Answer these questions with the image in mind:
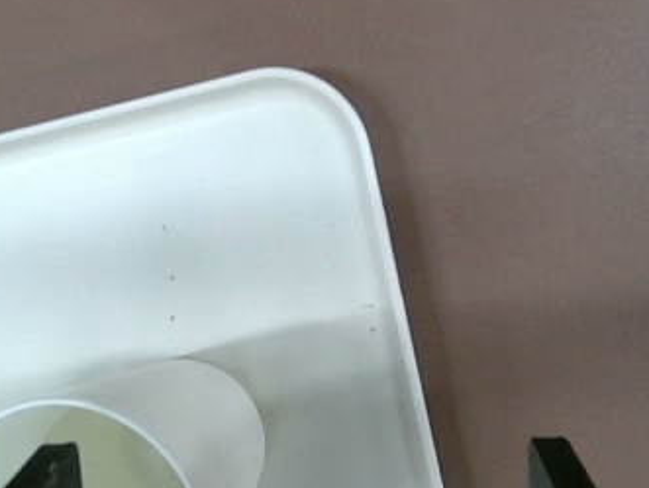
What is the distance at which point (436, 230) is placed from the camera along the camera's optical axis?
255mm

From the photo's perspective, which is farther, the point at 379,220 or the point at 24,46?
the point at 24,46

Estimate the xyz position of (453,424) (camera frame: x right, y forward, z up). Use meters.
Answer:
(0.044, 0.260, -0.060)

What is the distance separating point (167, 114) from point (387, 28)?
0.082m

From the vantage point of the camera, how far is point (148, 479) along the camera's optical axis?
10.62 inches

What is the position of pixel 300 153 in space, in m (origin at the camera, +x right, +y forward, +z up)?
(-0.008, 0.258, 0.031)

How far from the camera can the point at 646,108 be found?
0.237 m

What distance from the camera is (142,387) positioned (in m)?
0.231

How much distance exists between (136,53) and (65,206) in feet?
0.201

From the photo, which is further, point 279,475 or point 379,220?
point 279,475

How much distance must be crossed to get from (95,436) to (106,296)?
49mm

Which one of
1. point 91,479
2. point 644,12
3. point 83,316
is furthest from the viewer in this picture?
point 83,316

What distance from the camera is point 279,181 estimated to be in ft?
0.856

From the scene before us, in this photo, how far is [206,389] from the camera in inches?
9.78

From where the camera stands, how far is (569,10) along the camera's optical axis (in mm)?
239

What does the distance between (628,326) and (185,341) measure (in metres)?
0.151

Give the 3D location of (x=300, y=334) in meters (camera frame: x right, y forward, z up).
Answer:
(-0.008, 0.265, -0.030)

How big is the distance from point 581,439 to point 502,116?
110 millimetres

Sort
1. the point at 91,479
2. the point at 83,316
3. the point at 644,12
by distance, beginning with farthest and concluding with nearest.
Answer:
the point at 83,316
the point at 91,479
the point at 644,12

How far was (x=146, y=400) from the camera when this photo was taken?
8.55 inches

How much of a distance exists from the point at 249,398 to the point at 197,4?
139 mm

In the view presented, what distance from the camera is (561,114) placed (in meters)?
0.243

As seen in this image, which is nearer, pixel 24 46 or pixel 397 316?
pixel 397 316
